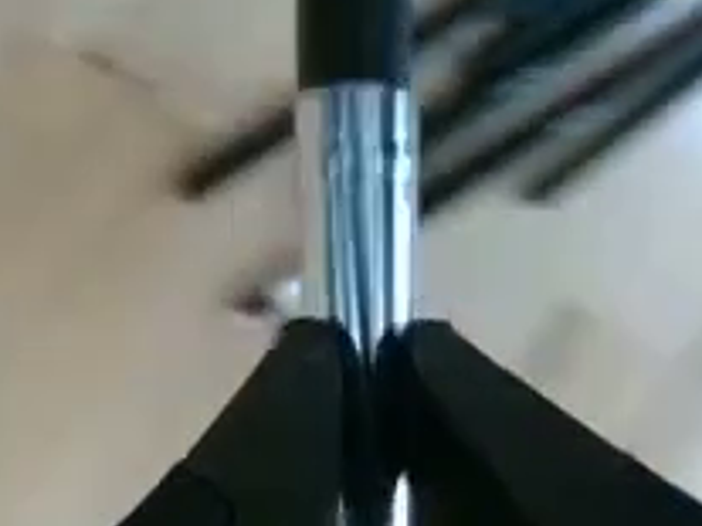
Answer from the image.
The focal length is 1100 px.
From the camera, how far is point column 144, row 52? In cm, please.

Approximately 18.3 centimetres

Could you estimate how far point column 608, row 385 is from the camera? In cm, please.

Approximately 26.6 centimetres

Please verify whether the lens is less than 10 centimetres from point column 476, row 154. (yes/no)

No

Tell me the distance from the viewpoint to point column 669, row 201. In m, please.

Approximately 0.259 metres

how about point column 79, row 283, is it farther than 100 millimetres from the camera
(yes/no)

Yes

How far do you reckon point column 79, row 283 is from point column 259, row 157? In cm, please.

Approximately 3.9 centimetres

